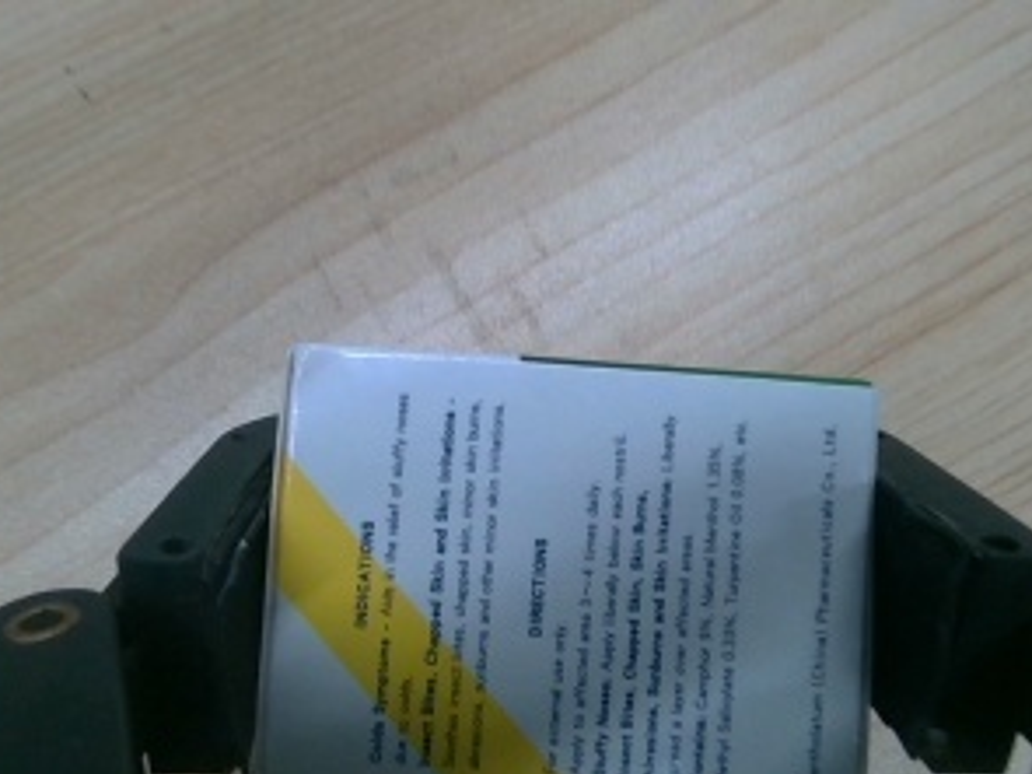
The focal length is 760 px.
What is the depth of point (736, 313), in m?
0.128
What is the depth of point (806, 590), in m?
0.079
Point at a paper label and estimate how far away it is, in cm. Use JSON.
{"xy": [564, 621], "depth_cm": 7.8}
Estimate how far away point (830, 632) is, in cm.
7.8
